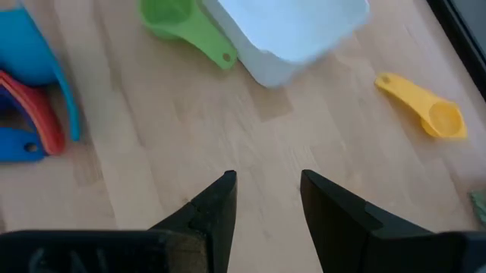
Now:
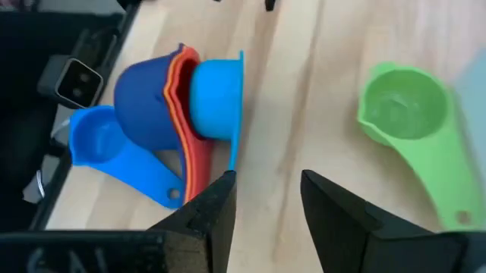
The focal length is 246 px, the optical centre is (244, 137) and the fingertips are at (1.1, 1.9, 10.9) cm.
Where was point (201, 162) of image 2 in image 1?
[45, 112]
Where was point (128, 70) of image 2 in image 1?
out of view
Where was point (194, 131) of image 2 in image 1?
[21, 83]
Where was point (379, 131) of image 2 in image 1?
[165, 28]
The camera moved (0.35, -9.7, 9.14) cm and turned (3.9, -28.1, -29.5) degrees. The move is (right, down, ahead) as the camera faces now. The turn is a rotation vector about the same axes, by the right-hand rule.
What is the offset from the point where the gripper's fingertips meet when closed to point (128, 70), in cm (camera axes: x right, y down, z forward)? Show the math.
Same point in image 1: out of view, so can't triangulate
Depth ~ 19.8 cm
Right of the camera = (x - centre x) * depth / focal length = (128 - 244) * 19.8 / 246 = -9.3 cm
Down from the camera = (y - centre y) * depth / focal length = (70 - 137) * 19.8 / 246 = -5.4 cm
Offset = (right, down, depth) - fingertips = (-9.3, -5.4, 19.8) - (1.1, 1.9, 10.9) = (-10.4, -7.3, 8.9) cm
Would closing now pinch that exact spot? no
